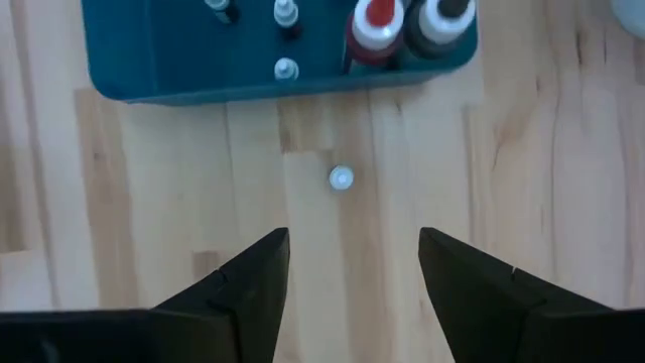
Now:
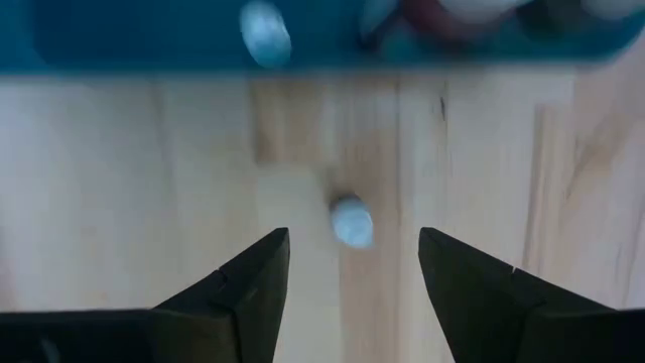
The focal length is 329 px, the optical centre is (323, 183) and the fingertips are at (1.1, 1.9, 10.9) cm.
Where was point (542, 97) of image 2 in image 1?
[464, 99]
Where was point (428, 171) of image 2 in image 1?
[394, 154]
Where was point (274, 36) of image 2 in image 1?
[290, 66]
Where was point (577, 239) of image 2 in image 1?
[507, 201]
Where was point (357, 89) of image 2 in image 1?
[343, 102]
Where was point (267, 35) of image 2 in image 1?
[286, 65]
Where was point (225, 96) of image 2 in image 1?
[263, 111]
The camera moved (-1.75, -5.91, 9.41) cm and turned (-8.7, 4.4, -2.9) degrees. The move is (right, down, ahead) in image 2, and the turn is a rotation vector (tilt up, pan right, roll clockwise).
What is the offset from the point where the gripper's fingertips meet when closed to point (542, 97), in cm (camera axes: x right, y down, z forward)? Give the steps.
Match in image 1: (464, 99)
Lens distortion: small
Corrected for the turn = (464, 99) rotated by (8.7, -4.4, 2.9) degrees = (446, 54)
Disparity in x = 446 − 542 = -96 px
Pixels from centre = 446 − 323 = 123 px
Depth = (focal length × move right − pixels from centre × move ahead) / disparity = (329 × (-1.75) − 123 × 9.41) / (-96) = (-575.75 − 1157.43) / (-96) = -1733.18 / (-96) = 18.1 cm
Right of the camera ≈ 12.2 cm
Down from the camera ≈ -4.8 cm
Offset = (right, down, depth) − fingertips = (12.2, -4.8, 18.1) − (1.1, 1.9, 10.9) = (11.1, -6.7, 7.2) cm
Between the fingers? no
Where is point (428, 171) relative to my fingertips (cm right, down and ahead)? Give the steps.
Match in image 1: (394, 154)
Lens distortion: small
Corrected for the turn = (394, 154) rotated by (8.7, -4.4, 2.9) degrees = (372, 106)
Disparity in y = 106 − 171 = -65 px
Pixels from centre = 106 − 183 = -77 px
Depth = (focal length × move down − pixels from centre × move ahead) / disparity = (329 × (-5.91) − (-77) × 9.41) / (-65) = (-1944.39 − (-724.57)) / (-65) = -1219.82 / (-65) = 18.8 cm
Right of the camera = (x − centre x) × depth / focal length = (428 − 323) × 18.8 / 329 = 6.0 cm
Down from the camera = (y − centre y) × depth / focal length = (171 − 183) × 18.8 / 329 = -0.7 cm
Offset = (right, down, depth) − fingertips = (6.0, -0.7, 18.8) − (1.1, 1.9, 10.9) = (4.9, -2.6, 7.9) cm
Between the fingers? no
